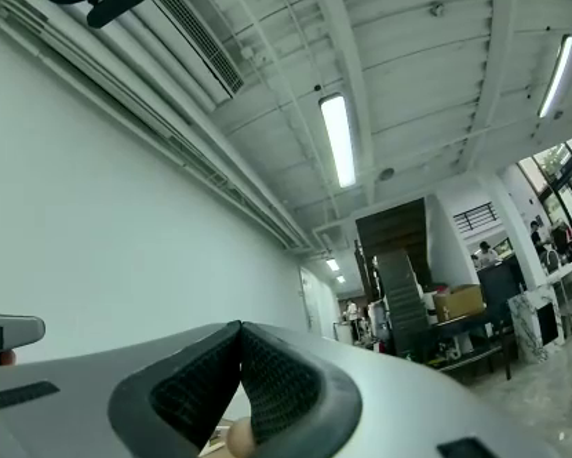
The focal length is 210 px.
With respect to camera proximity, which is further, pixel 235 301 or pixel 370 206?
pixel 370 206

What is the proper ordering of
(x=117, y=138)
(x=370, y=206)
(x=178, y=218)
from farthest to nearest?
(x=370, y=206) → (x=178, y=218) → (x=117, y=138)

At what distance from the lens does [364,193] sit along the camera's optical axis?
2.886 metres

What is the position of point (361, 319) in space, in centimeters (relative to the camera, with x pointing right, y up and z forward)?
(204.5, -235.7, 526.4)

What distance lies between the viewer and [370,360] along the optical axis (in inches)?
2.91

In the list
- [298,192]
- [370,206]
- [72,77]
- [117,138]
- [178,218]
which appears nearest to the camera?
[72,77]

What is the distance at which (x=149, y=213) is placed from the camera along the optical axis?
119.1 centimetres

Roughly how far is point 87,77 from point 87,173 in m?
0.727

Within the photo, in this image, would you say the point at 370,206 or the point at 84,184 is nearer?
the point at 84,184

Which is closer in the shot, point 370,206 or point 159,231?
point 159,231

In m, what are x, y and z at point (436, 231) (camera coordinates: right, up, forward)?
(2.514, -0.047, 3.211)

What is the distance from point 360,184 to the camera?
2612mm

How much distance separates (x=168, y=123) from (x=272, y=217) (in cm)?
159.5

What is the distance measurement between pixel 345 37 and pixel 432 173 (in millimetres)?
2492

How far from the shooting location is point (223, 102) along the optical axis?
58.84 inches

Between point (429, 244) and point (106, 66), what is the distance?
4758 millimetres

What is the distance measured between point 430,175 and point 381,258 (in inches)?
56.59

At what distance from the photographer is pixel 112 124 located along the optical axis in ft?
3.332

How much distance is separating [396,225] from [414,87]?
2.295 meters

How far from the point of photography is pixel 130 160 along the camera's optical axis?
44.30 inches

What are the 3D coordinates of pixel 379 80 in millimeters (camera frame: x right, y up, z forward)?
(860, 1257, 1543)

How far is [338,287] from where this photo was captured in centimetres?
480.8

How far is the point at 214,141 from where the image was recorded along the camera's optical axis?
60.84 inches
